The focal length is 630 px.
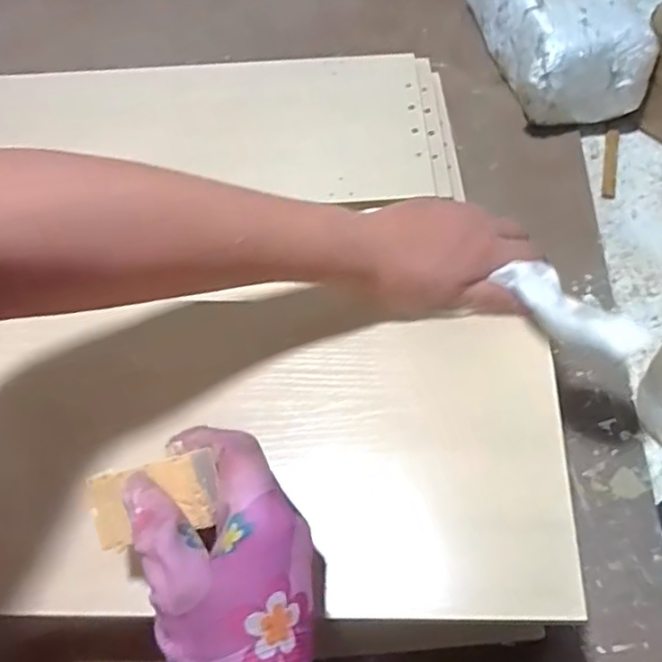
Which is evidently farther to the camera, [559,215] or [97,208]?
[559,215]

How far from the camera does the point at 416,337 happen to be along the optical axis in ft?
1.316

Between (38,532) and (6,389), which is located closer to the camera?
(38,532)

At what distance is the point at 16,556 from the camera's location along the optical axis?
355 mm

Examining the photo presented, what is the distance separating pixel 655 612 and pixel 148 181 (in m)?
0.400

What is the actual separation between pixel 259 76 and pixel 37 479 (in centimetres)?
43.8

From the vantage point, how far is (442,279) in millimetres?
381

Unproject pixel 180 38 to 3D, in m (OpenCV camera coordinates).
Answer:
(-0.171, -0.339, 0.766)

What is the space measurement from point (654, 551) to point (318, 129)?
0.456 meters

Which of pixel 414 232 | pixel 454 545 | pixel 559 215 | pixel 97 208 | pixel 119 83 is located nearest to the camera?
pixel 97 208

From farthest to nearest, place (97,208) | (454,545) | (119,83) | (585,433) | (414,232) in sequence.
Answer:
(119,83) > (585,433) > (414,232) > (454,545) > (97,208)

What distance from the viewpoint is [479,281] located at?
0.389m

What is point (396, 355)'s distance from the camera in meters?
0.395

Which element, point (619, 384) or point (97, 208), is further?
point (619, 384)

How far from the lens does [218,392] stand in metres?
0.395

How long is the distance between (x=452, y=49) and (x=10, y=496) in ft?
2.091

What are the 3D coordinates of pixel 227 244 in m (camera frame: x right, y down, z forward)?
(-0.050, -0.043, 0.325)

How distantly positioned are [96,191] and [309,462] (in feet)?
0.588

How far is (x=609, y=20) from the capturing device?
579mm

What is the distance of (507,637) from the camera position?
0.391 m

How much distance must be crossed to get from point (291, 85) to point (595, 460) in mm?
450

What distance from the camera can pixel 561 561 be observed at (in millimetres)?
316

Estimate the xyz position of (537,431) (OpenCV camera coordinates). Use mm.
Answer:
(122, 59, 359)
